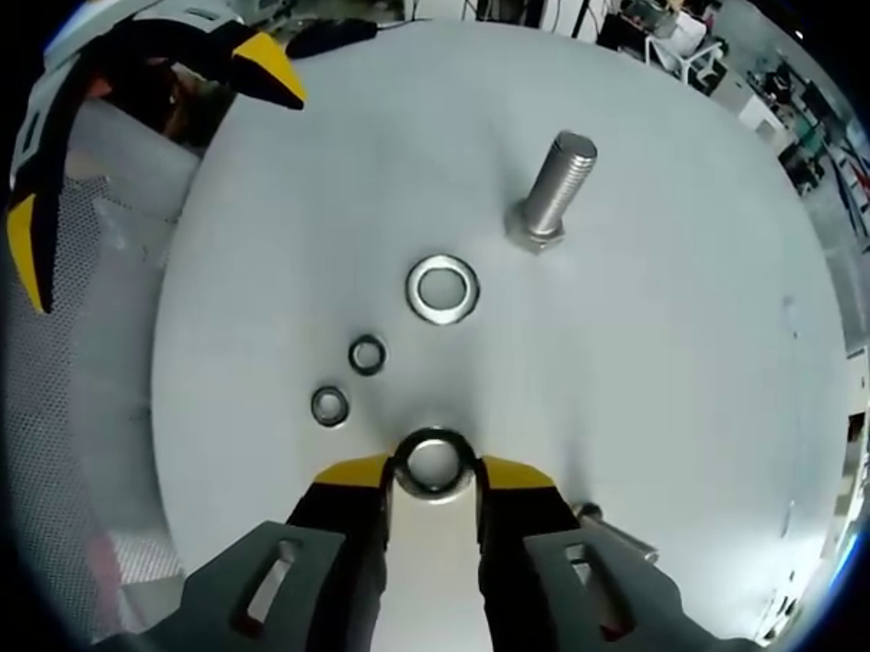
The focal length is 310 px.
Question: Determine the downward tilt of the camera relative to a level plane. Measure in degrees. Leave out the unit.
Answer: 75

